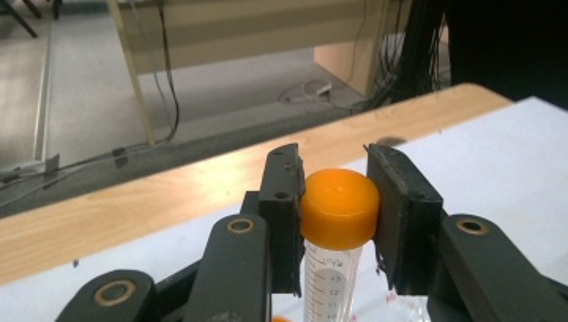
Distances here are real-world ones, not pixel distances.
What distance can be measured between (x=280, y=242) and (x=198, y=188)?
29.6cm

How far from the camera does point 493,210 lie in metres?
0.31

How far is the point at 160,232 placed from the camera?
0.29 m

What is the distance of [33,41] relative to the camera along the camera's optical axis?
263.4 cm

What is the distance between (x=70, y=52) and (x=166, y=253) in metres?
2.74

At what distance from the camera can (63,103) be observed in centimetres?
189.7

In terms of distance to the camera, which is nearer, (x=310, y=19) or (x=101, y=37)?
(x=310, y=19)

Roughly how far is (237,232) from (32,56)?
2.99 meters

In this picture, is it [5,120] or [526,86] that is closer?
[526,86]

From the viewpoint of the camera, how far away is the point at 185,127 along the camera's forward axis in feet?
5.54

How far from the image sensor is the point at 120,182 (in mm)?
1374

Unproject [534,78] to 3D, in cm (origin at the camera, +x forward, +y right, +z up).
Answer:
(106.1, 80.0, 26.5)

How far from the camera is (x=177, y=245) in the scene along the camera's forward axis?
0.920 feet

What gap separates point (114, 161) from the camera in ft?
4.85

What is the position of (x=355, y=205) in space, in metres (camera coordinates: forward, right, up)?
(0.090, 0.019, -0.012)

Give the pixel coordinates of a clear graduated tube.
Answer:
(341,205)

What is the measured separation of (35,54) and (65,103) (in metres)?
0.88

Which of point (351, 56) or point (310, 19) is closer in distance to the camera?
point (310, 19)
